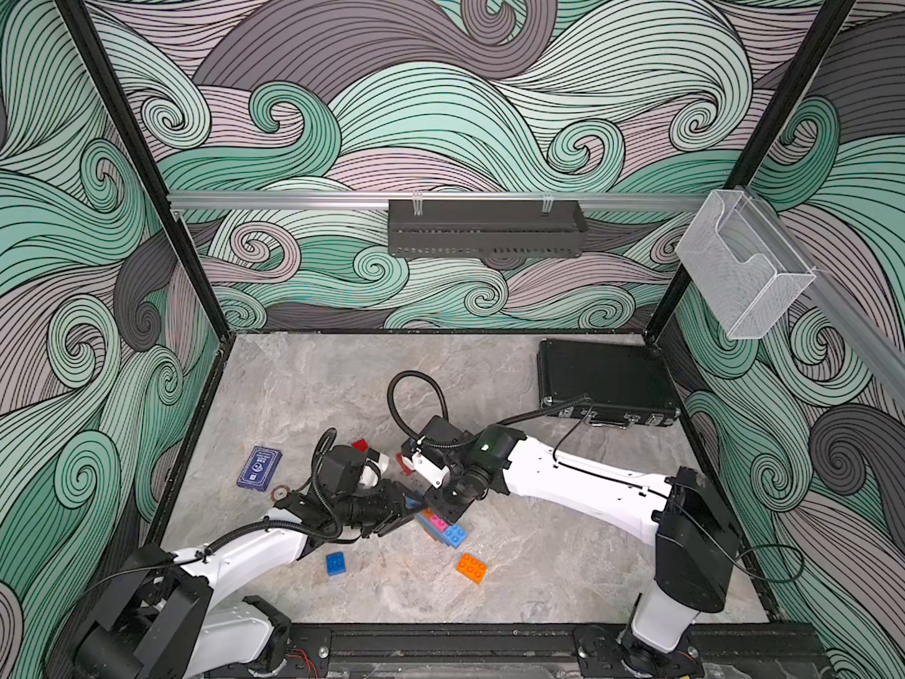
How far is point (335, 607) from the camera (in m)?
0.800
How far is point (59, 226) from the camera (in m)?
0.713
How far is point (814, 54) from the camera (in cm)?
75.8
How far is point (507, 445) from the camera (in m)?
0.581
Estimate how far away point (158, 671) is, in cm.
40.8
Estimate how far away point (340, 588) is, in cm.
82.4
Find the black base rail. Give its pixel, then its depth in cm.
(375, 648), 77.1 cm
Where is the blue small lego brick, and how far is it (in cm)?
(336, 565), 83.5 cm
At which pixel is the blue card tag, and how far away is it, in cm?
(257, 472), 94.5 cm
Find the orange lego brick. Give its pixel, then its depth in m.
(468, 566), 0.828 m
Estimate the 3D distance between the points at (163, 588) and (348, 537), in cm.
30.7
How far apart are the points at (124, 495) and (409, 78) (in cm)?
94.4
